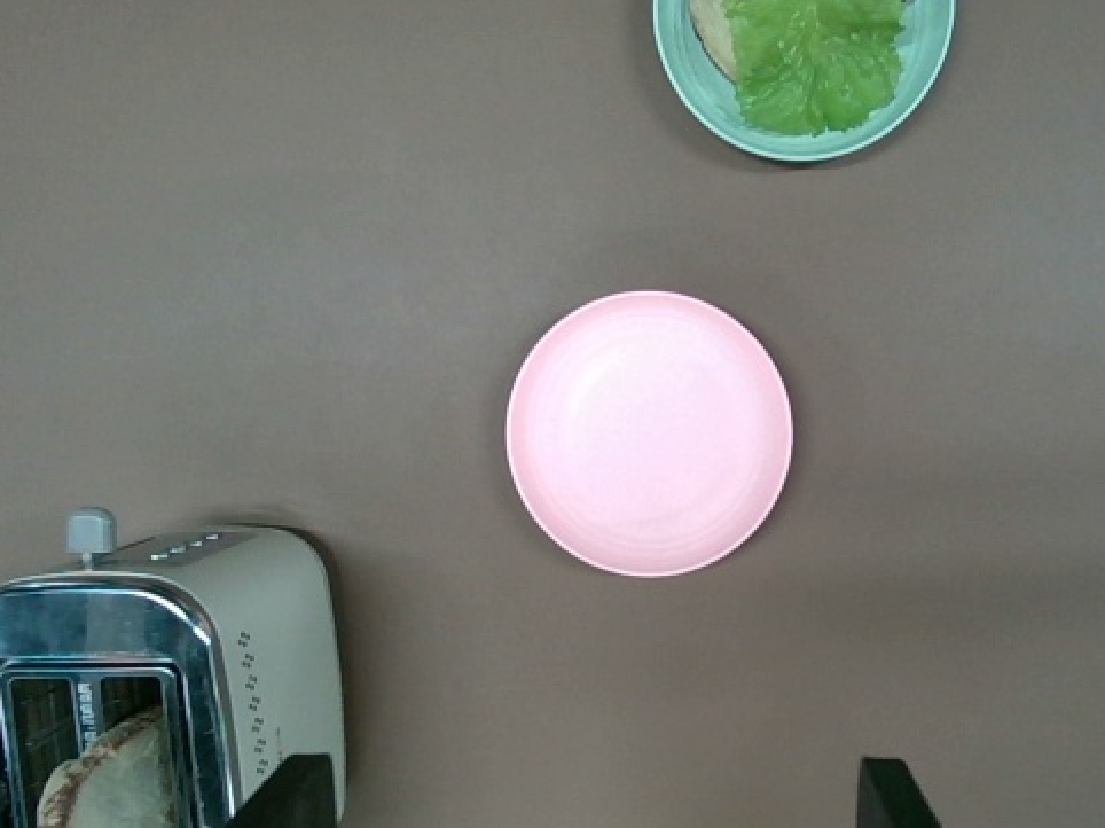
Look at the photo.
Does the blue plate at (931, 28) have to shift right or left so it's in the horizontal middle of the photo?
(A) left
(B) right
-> (A)
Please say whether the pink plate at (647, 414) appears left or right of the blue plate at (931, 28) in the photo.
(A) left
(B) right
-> (A)
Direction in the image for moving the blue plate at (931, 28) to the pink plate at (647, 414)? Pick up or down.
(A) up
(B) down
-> (B)
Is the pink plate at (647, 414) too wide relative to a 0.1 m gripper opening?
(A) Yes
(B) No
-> (A)
